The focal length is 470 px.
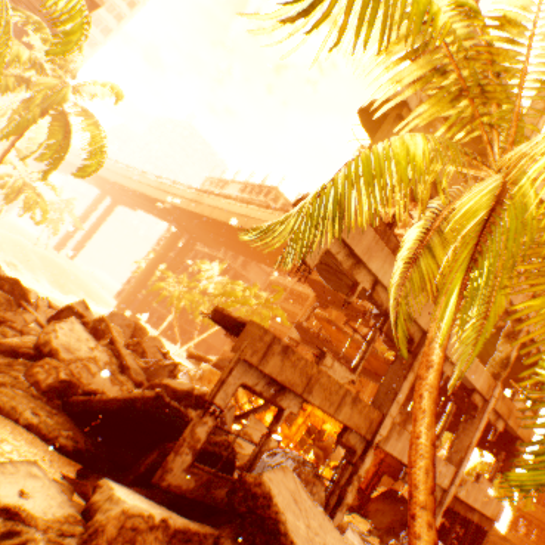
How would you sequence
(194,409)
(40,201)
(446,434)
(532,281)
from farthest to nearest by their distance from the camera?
(446,434), (40,201), (194,409), (532,281)

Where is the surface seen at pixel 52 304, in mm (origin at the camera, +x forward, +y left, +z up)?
(23867, 10143, -1352)

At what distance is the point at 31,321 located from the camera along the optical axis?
1570 centimetres

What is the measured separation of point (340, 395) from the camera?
10.5 m

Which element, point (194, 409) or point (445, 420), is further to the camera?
point (194, 409)

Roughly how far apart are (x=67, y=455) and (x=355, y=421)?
6.03 metres

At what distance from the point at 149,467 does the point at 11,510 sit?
298 cm

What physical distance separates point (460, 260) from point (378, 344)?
52.7m

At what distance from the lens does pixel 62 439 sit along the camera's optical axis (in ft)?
34.1

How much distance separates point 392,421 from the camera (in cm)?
1187

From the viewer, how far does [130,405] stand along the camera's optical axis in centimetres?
1016

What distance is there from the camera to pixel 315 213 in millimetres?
4005

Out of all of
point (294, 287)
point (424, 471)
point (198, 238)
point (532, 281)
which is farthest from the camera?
point (198, 238)

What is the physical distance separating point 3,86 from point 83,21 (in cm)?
965

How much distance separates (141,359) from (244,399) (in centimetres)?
969

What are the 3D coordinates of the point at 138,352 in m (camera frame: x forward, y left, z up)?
(17.34, 4.49, -2.64)

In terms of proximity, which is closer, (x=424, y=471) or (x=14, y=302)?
(x=424, y=471)

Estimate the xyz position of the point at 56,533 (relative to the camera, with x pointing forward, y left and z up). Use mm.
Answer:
(6835, 2713, -3323)

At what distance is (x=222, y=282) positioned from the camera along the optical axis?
241 ft

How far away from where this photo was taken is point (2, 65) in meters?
13.8

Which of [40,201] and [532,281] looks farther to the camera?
[40,201]

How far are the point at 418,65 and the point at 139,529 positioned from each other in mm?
6861

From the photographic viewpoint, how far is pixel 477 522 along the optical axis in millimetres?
16895
